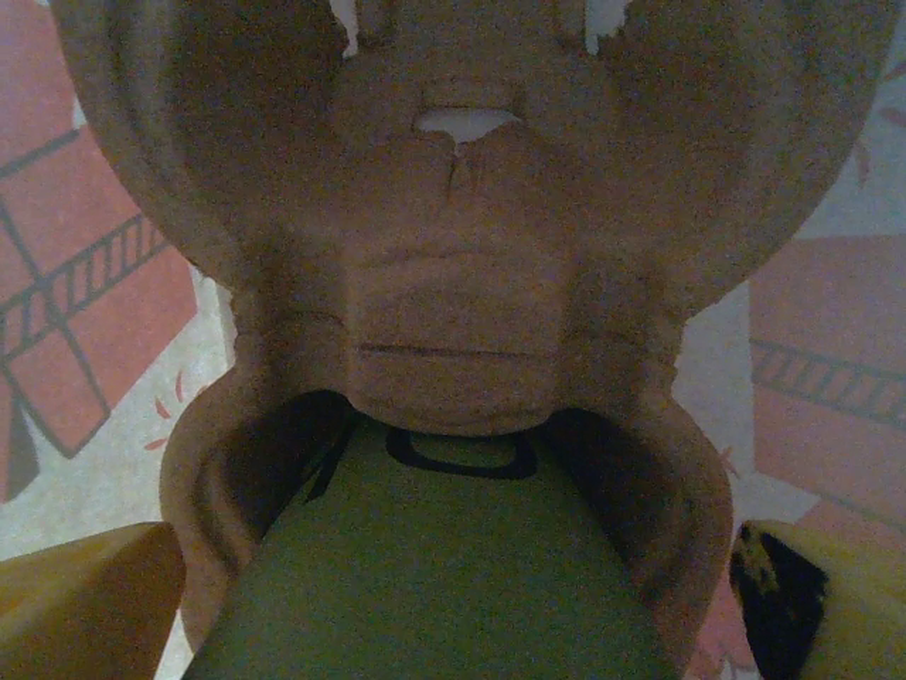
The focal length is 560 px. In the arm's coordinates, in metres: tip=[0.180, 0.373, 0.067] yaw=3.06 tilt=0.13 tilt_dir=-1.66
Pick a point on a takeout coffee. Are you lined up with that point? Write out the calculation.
Takeout coffee: pixel (439, 581)
Going straight down, the gripper lands at: (453, 411)
Gap right in the picture ≈ -0.002 m
Gap up in the picture ≈ 0.017 m, after correcting for the viewing angle (in raw pixels, the point is below the landing spot)
Picture right, in the arm's axes = (cos(yaw), sin(yaw)) = (cos(3.06), sin(3.06)) = (-0.997, 0.082)
Picture up, in the arm's axes = (-sin(yaw), cos(yaw)) = (-0.082, -0.997)
Move = gap right × picture right + gap up × picture up = -0.002 × (-0.997, 0.082) + 0.017 × (-0.082, -0.997) = (0.001, -0.017) m
Goal = tip + move = (0.180, 0.373) + (0.001, -0.017) = (0.181, 0.356) m
Length of the move = √(0.001² + (-0.017)²) = 0.017 m
Lined up (within 0.02 m)? 0.017 < 0.02, so yes
